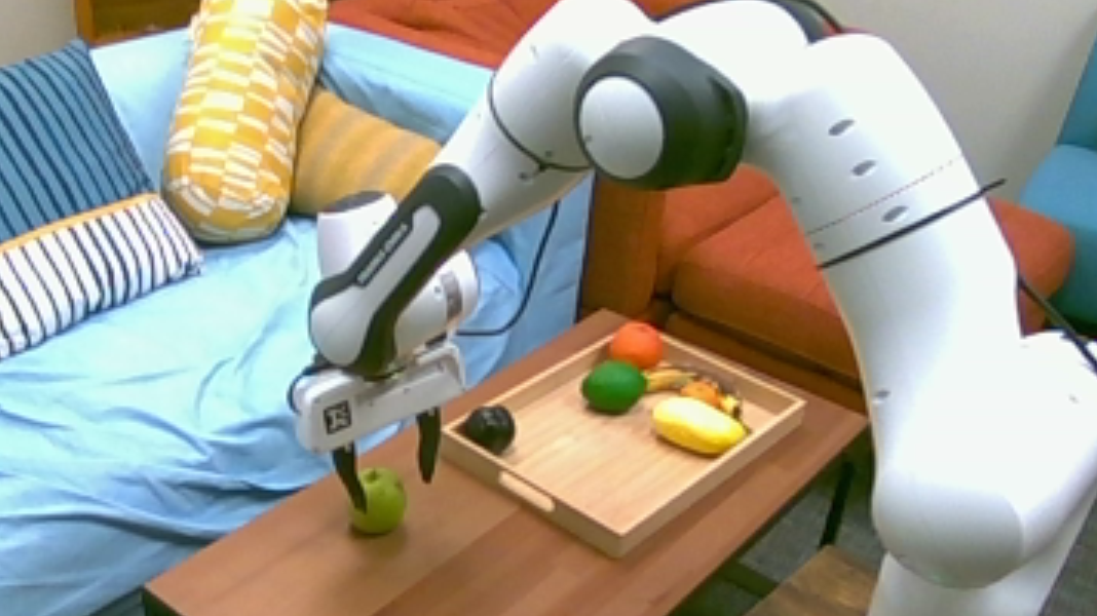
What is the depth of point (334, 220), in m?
1.21
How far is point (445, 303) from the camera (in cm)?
116.7
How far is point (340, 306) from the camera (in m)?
1.12
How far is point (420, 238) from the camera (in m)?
1.03
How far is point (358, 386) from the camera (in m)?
1.30
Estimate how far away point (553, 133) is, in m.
0.95
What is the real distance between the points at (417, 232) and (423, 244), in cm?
1.2
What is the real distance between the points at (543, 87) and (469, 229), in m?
0.13
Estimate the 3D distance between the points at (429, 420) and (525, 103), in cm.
48.7
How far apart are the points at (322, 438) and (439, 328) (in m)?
0.20
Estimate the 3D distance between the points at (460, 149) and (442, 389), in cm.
39.5
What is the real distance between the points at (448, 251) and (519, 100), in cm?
13.9
